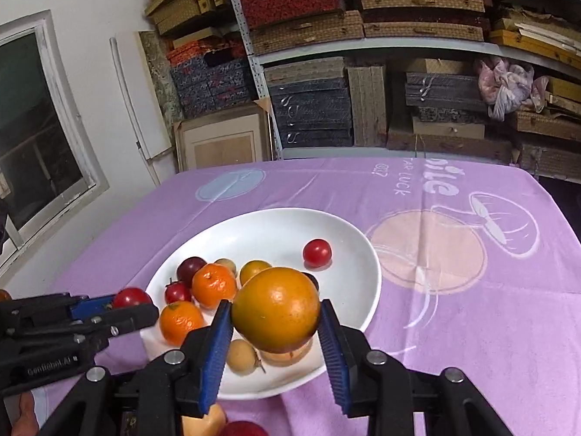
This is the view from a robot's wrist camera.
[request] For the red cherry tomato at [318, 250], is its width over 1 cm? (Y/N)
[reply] Y
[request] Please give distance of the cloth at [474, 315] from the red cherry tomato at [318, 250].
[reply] 182 mm
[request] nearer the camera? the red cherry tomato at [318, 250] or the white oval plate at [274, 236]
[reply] the red cherry tomato
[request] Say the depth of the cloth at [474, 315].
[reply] 200 mm
